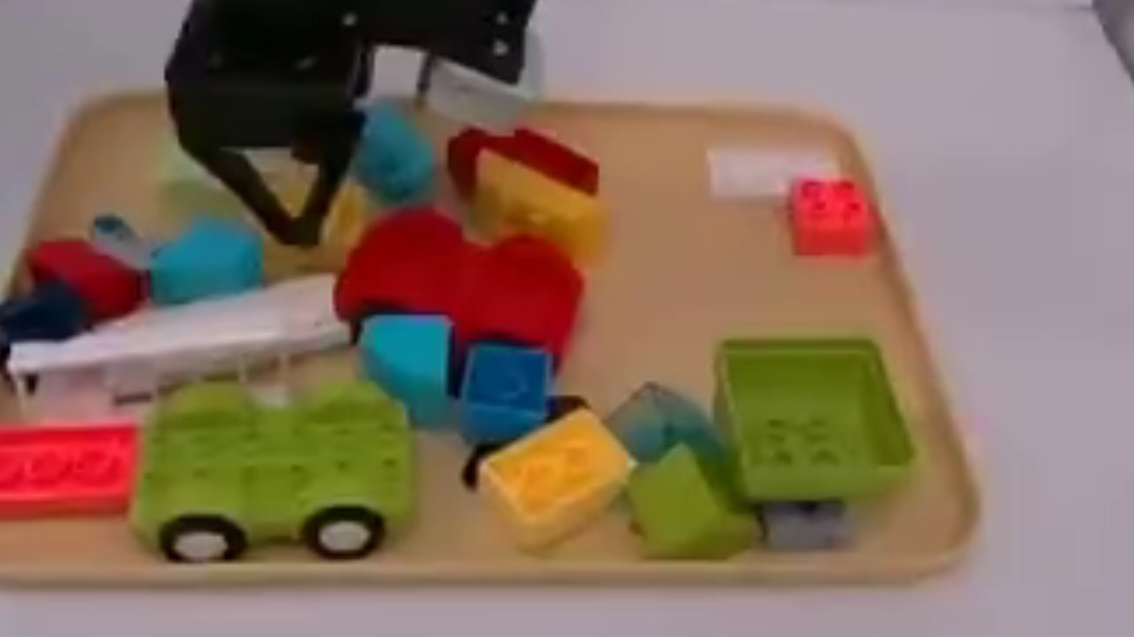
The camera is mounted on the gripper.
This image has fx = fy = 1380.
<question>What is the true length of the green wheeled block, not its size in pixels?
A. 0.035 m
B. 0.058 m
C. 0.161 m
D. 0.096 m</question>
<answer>D</answer>
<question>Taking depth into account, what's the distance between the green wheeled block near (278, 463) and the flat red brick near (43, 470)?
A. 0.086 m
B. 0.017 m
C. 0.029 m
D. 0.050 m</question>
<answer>A</answer>
